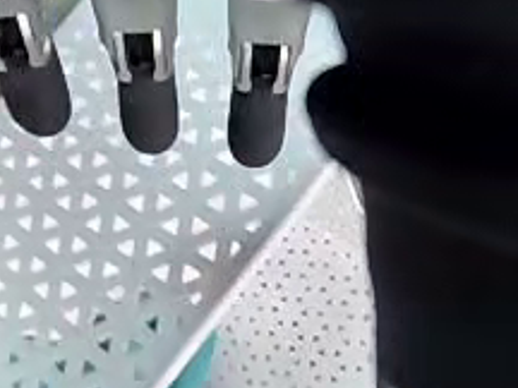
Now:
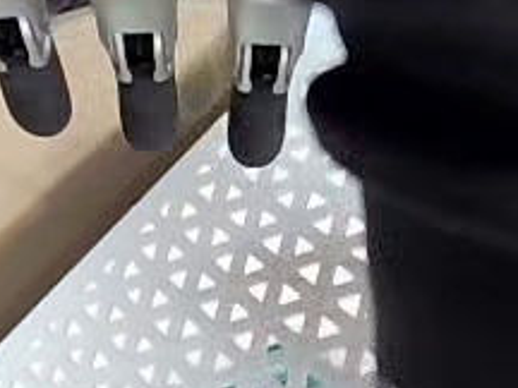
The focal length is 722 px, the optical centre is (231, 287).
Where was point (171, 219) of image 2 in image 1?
[26, 177]
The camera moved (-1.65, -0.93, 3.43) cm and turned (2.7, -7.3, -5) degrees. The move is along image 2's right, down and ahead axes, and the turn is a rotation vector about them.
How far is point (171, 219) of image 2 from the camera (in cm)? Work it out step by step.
In image 1: (26, 177)
Lens distortion: small
Corrected for the turn = (26, 177) rotated by (-2.7, 7.3, 5) degrees = (132, 201)
Disparity in x = 132 - 171 = -39 px
Pixels from centre = 132 - 231 = -99 px
Depth = (focal length · move right - pixels from centre · move ahead) / disparity = (722 · (-1.65) - (-99) · 3.43) / (-39) = (-1191.3 - (-339.57)) / (-39) = -851.73 / (-39) = 21.8 cm
